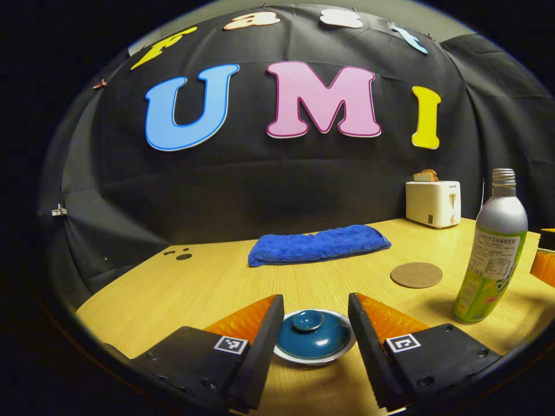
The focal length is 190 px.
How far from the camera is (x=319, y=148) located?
1.710 feet

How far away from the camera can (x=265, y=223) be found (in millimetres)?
602

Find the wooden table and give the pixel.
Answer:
[205,289]

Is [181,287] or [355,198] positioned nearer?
[181,287]

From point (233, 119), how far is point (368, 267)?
0.559 m

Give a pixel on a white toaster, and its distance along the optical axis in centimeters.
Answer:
(433, 203), 41.0 centimeters

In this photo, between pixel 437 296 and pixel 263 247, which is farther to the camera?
pixel 263 247

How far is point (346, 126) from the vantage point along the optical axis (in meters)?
0.490

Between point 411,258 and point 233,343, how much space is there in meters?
0.382

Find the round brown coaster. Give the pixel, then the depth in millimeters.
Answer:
[417, 274], 227 millimeters

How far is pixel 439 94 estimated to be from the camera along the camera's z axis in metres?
0.388

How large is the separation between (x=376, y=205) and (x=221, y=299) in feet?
1.899

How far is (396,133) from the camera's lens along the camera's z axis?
48.6 centimetres

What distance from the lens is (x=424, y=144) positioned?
47.8 cm

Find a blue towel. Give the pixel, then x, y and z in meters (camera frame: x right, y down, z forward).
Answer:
(317, 244), at (0.101, 0.108, 0.458)

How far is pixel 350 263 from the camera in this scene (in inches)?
14.16

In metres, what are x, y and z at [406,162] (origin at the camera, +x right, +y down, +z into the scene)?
(0.444, -0.190, 0.520)

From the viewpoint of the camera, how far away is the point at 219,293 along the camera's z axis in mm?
306

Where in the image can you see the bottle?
(491, 248)

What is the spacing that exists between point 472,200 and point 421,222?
0.419 metres

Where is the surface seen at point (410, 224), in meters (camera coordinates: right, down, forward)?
(0.470, 0.066, 0.532)

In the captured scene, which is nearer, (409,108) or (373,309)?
(373,309)
